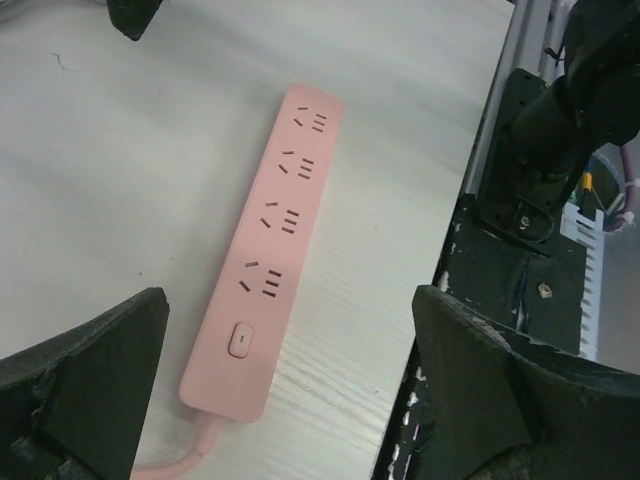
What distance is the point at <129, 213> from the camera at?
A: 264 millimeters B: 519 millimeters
A
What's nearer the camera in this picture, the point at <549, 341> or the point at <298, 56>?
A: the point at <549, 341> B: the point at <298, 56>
A
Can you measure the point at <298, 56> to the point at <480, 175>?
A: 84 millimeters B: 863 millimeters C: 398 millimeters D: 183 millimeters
D
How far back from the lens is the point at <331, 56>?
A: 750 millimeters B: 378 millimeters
B
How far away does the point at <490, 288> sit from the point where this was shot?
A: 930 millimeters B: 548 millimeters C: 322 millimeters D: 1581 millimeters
C
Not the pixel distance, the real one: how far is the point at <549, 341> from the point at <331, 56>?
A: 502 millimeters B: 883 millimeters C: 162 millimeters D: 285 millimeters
D
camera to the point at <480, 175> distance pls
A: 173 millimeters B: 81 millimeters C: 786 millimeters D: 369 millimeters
D
